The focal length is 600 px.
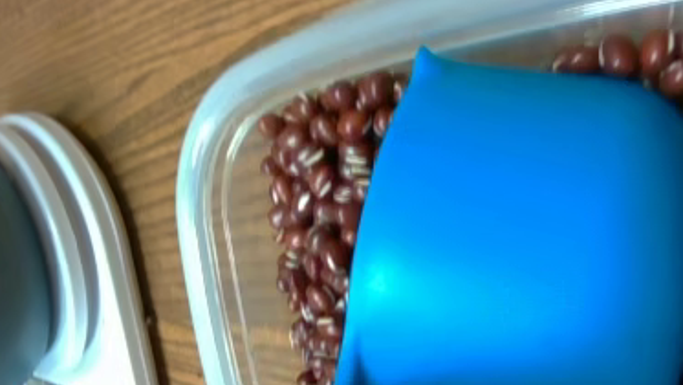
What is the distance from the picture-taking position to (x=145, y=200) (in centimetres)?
29.3

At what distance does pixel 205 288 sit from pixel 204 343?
1.5 centimetres

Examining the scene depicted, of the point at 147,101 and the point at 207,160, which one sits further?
the point at 147,101

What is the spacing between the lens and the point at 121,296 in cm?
29.4

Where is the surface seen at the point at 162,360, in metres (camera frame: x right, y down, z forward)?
(-0.096, 0.090, 0.312)

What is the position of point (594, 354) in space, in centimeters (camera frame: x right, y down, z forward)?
(3.9, 2.5, 8.9)

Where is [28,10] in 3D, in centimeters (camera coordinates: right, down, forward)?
(-17.2, -10.0, 33.5)

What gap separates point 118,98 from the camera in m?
0.293

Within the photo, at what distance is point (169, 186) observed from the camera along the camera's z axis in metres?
0.279

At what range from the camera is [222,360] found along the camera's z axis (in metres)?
0.154

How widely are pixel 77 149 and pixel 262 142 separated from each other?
19.4 centimetres

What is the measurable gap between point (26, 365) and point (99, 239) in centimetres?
7.3

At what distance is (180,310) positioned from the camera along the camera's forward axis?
0.957 ft

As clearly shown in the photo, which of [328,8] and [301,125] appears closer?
[301,125]

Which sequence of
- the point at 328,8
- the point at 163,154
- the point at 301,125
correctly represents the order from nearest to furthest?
the point at 301,125 < the point at 328,8 < the point at 163,154

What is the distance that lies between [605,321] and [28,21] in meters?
0.347

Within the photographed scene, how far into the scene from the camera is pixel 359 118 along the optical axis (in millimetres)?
128

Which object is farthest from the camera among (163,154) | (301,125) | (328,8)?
(163,154)

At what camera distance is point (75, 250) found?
11.16 inches

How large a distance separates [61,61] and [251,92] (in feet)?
0.770

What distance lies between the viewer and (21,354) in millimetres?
277

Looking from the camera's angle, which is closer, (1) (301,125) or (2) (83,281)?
(1) (301,125)
